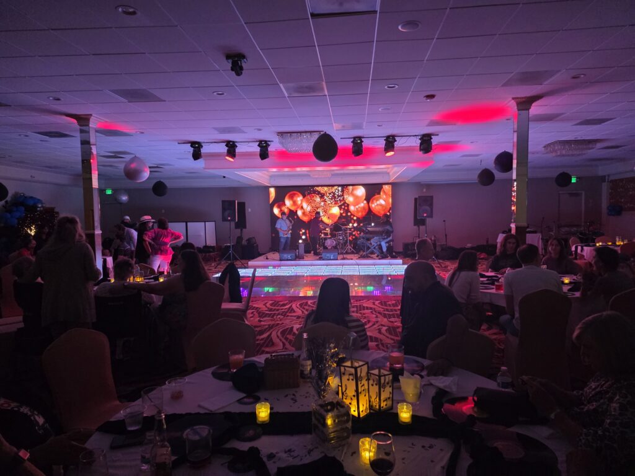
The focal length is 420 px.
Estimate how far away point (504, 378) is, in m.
1.85
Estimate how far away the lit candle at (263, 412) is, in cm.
173.8
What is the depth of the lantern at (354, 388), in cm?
179.4
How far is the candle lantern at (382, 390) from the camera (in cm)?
183.5
